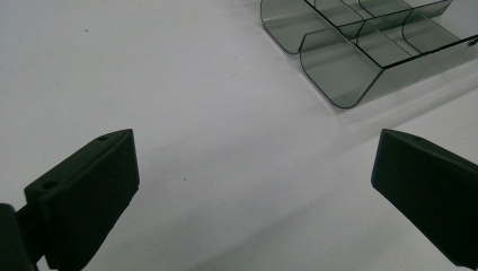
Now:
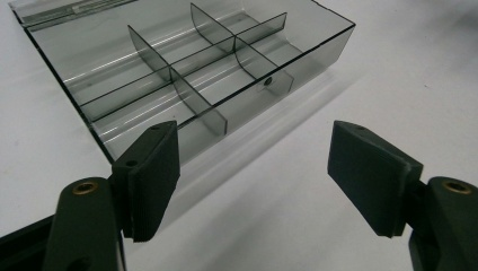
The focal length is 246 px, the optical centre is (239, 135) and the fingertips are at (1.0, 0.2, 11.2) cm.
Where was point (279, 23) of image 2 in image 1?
[442, 7]
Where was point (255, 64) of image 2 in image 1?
[422, 38]
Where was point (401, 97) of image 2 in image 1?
out of view
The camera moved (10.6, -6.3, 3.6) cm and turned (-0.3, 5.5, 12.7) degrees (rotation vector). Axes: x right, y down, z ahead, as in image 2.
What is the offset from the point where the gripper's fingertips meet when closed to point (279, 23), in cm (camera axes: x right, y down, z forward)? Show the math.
In image 1: (442, 7)
Lens distortion: small
Without the rotation = (442, 7) rotated by (0.3, -5.5, -12.7) degrees = (376, -23)
Parallax in x = 376 - 279 = 97 px
Pixels from centre = 376 - 239 = 137 px
Depth = (focal length × move right - pixels from centre × move ahead) / parallax = (246 × 10.6 - 137 × 3.6) / 97 = (2607.6 - 493.2) / 97 = 2114.4 / 97 = 21.8 cm
Right of the camera = (x - centre x) × depth / focal length = (279 - 239) × 21.8 / 246 = 3.5 cm
Down from the camera = (y - centre y) × depth / focal length = (23 - 135) × 21.8 / 246 = -9.9 cm
Offset = (right, down, depth) - fingertips = (3.5, -9.9, 21.8) - (1.0, 0.2, 11.2) = (2.5, -10.1, 10.6) cm
Is that point where the fingertips would close? no
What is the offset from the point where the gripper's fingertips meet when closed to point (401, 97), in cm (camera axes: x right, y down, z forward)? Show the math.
In image 1: out of view, so can't triangulate
Estimated depth ≈ 19.9 cm
Right of the camera ≈ 13.3 cm
Down from the camera ≈ -3.1 cm
Offset = (right, down, depth) - fingertips = (13.3, -3.1, 19.9) - (1.0, 0.2, 11.2) = (12.3, -3.3, 8.7) cm
Is that point where the fingertips would close? no
